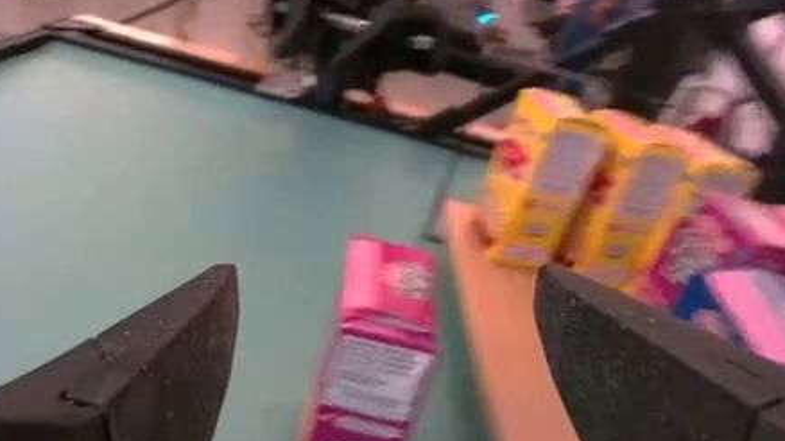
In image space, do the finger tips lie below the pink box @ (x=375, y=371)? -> No.
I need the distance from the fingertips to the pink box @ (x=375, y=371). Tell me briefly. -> The gap is 5.0 inches.
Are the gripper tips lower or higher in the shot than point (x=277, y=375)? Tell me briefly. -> In the shot, the gripper tips appear higher than point (x=277, y=375).
